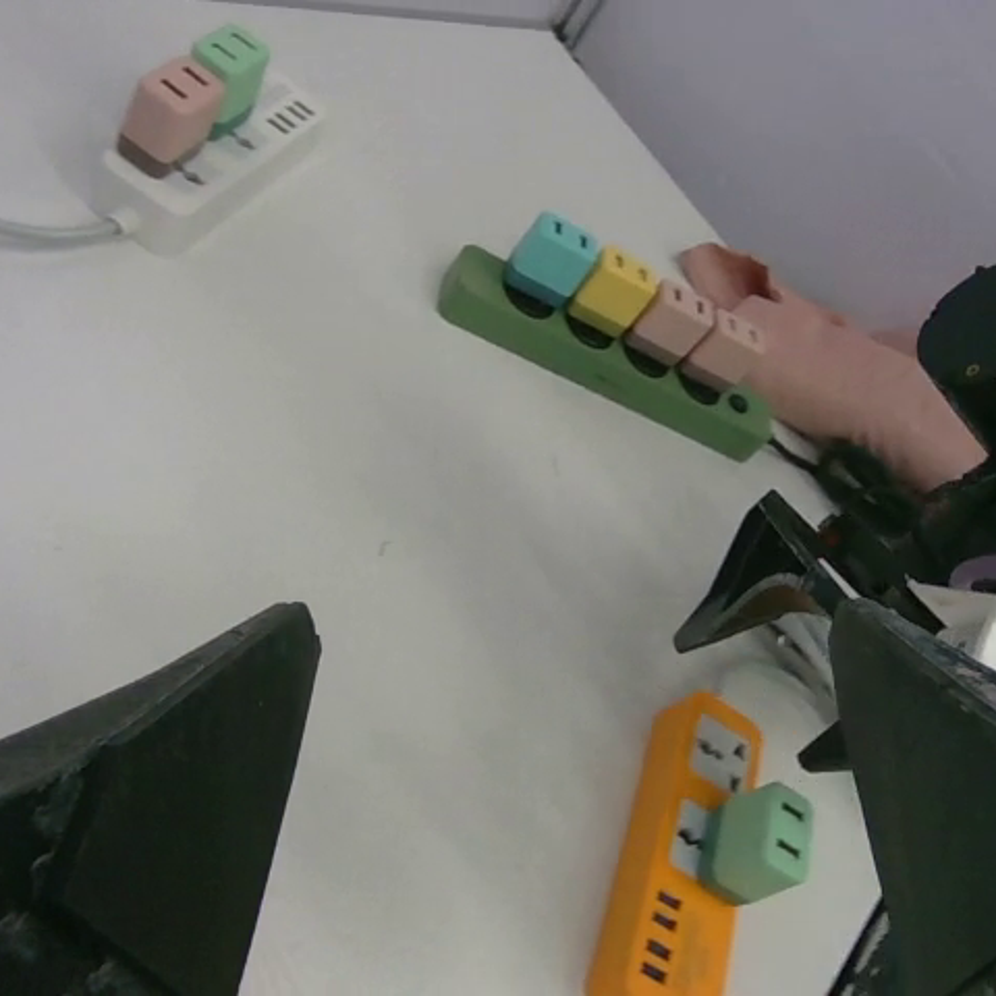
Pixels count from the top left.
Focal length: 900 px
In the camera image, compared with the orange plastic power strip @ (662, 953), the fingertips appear higher.
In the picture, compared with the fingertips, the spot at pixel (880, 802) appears lower.
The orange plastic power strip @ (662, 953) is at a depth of 37 centimeters.
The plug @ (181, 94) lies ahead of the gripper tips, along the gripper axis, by 33 centimeters.
